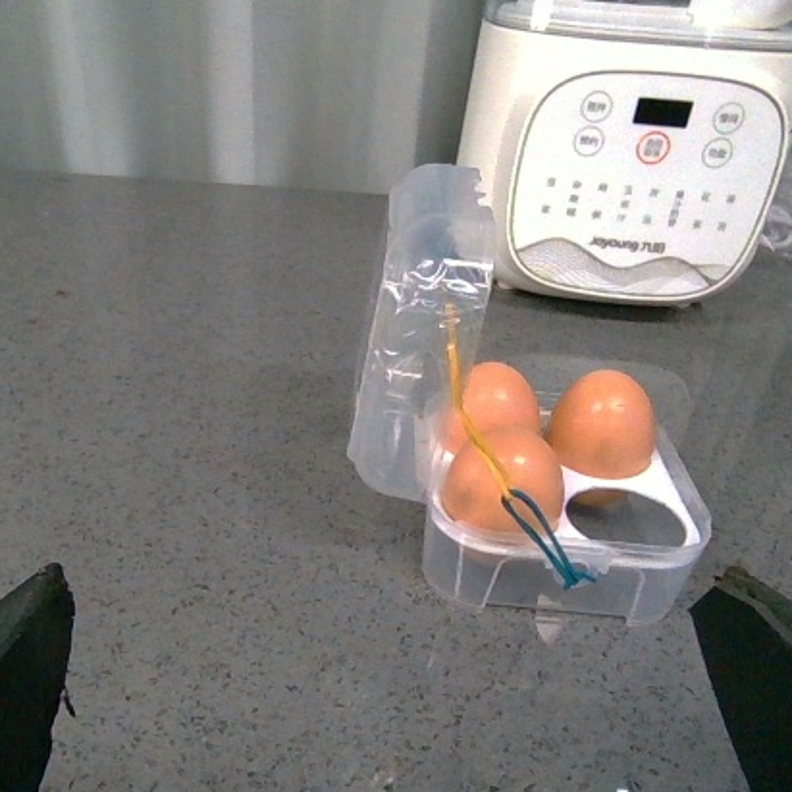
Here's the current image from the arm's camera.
Input: remaining gripper advance to the white Joyoung appliance at column 638, row 85?
Options: 0.407 meters | 0.221 meters | 0.065 meters | 0.120 meters
Output: 0.407 meters
Input: Tell me the horizontal and vertical moves to align the end effector with the white Joyoung appliance at column 638, row 85.
Options: left 0.180 meters; down 0.023 meters | left 0.180 meters; up 0.023 meters | right 0.180 meters; up 0.023 meters | right 0.180 meters; down 0.023 meters
Output: right 0.180 meters; up 0.023 meters
Input: Which way must you shift to be aligned with the egg at column 528, row 459: left or right?
Options: right | left
Output: right
